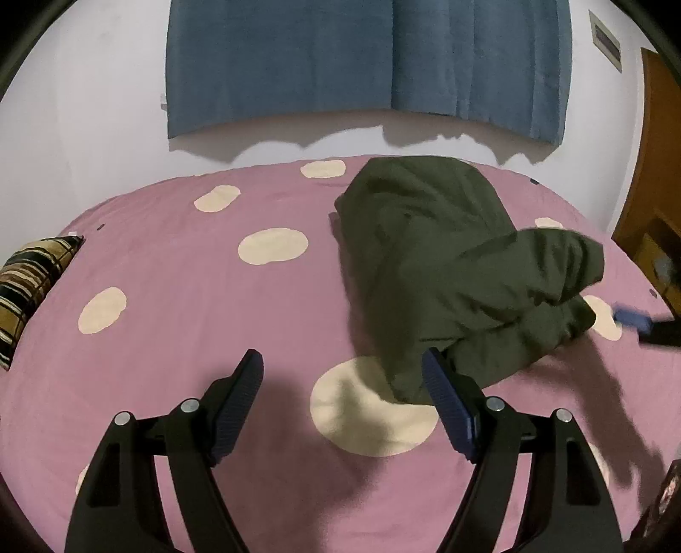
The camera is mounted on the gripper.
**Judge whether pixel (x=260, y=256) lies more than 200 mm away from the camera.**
Yes

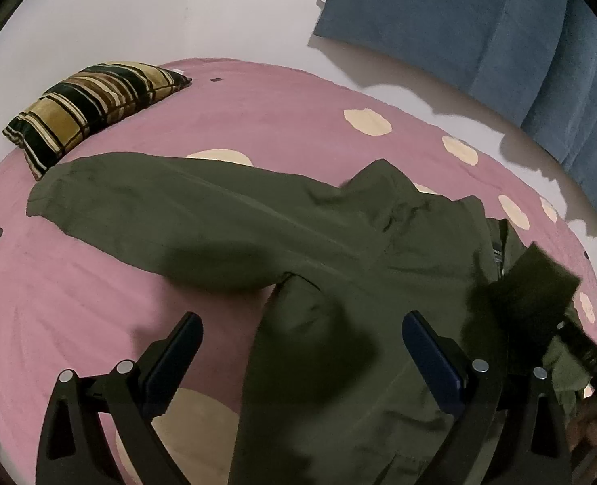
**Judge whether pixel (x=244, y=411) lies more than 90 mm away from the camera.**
Yes

